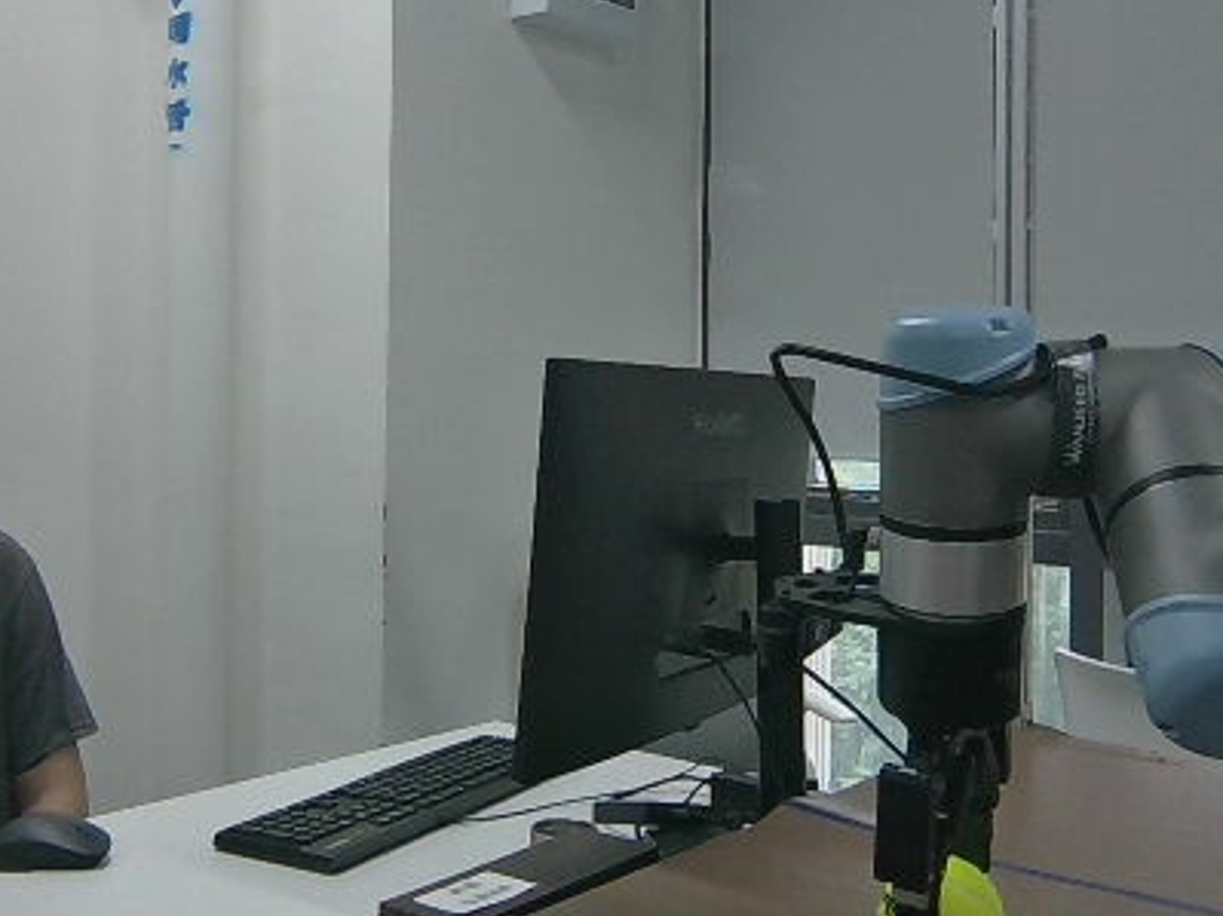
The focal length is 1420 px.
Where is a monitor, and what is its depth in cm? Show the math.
Location: (675, 467)
Opposite edges: (649, 744), (680, 368)
Apparent span = sqrt((680 - 649)**2 + (744 - 368)**2) = 377 px
Actual span ~ 31.8 cm
Depth = focal length * actual span / apparent span = 1420 * 31.8 / 377 = 119.8 cm
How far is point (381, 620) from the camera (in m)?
2.43
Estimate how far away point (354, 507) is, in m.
2.48
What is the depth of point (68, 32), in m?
2.56
